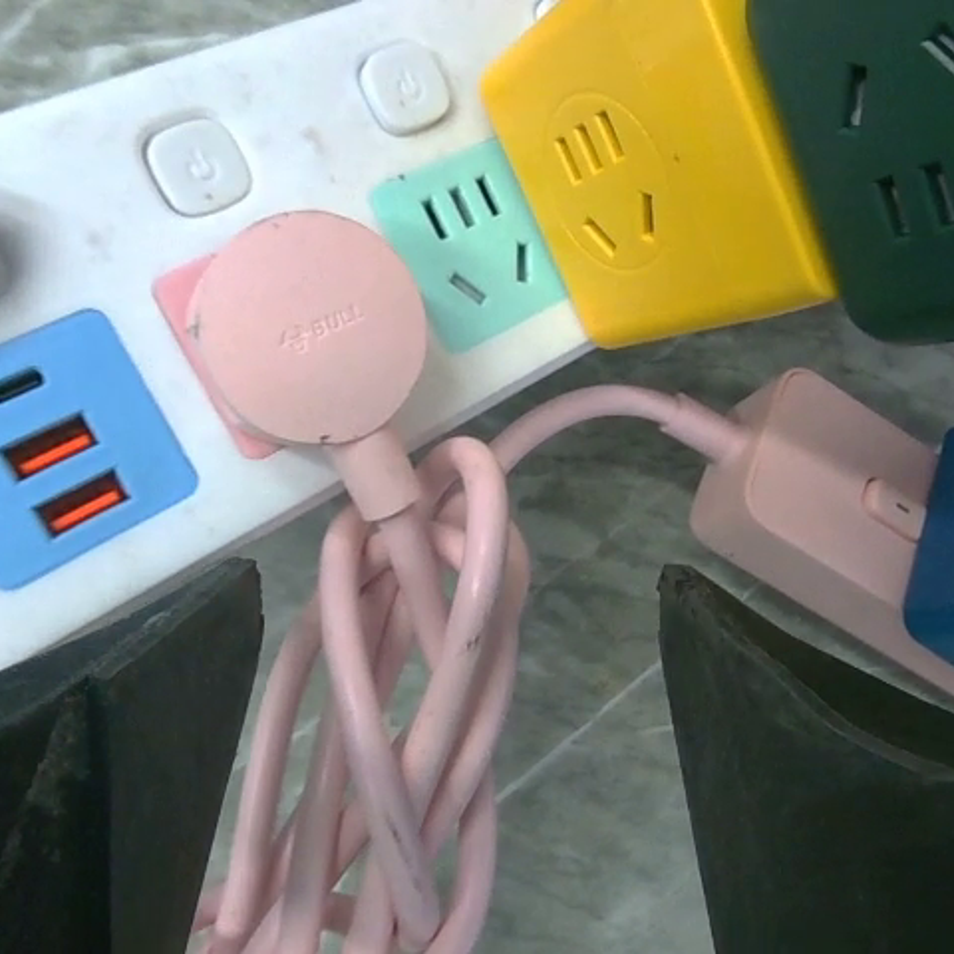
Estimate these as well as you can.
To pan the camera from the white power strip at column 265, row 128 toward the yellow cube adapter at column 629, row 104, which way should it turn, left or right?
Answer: Right.
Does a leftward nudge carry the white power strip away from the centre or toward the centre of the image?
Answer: Away from the centre.
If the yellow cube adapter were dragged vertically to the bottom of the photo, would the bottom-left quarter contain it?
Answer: No.
